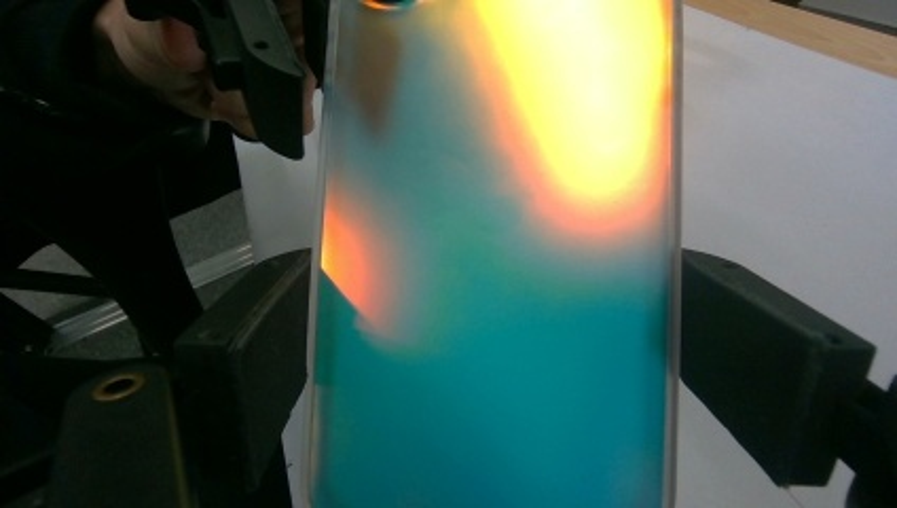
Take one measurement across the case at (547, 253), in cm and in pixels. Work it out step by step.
Physical span: about 6.4 cm
Endpoints: (323, 252), (679, 255)
Span in the image = sqrt((679 - 323)^2 + (255 - 252)^2) = 356 px
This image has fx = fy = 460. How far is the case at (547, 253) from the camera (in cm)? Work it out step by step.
Depth = focal length * physical span / span in the image = 460 * 6.4 / 356 = 8.3 cm
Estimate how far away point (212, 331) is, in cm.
6.3
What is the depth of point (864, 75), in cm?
36.6
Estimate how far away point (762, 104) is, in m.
0.365
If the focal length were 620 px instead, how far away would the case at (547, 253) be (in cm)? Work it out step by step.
Depth = focal length * physical span / span in the image = 620 * 6.4 / 356 = 11.1 cm
